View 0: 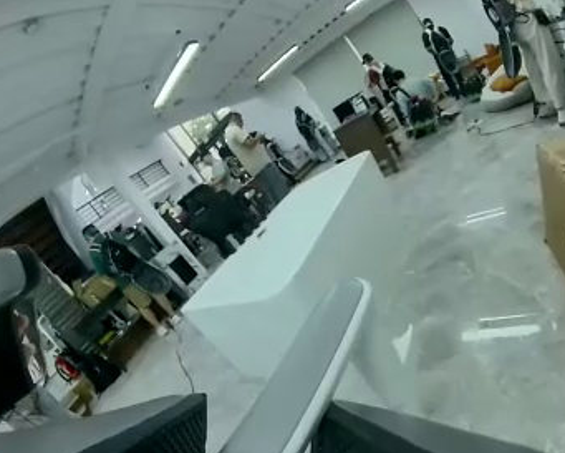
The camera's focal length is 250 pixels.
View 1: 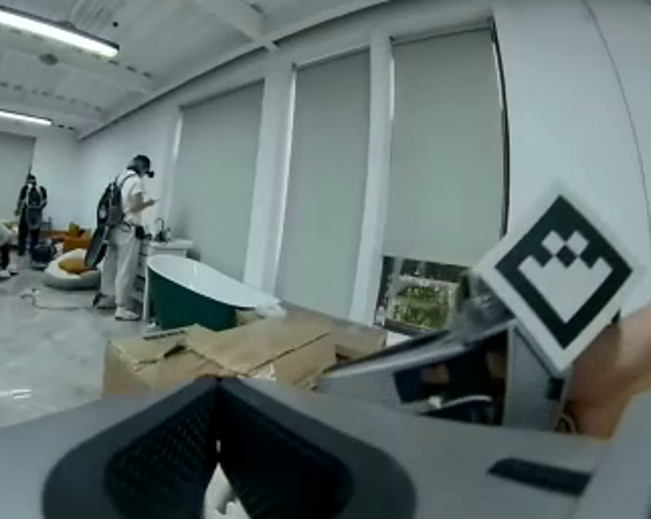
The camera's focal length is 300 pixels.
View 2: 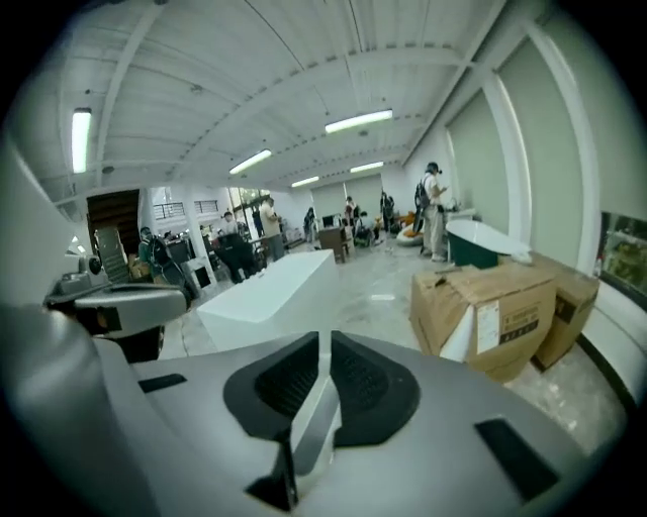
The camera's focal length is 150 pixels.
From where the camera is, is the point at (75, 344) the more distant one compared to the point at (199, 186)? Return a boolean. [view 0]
True
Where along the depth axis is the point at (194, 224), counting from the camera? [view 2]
Estimated at 9.6 feet.
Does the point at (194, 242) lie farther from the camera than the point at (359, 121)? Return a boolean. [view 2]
True
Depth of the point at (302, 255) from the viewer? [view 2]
Approximately 6.5 feet.
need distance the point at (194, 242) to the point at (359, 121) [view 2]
Straight line: 13.9 feet.
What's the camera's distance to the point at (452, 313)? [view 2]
Somewhere near 1.7 feet.
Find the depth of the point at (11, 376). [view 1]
That's 3.4 feet.
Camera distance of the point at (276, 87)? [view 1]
Somewhere near 8.2 feet.
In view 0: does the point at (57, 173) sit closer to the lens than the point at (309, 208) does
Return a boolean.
False
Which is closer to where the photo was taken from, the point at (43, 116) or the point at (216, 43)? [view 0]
The point at (43, 116), it seems.
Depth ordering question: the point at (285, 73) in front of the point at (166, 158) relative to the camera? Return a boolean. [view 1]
True
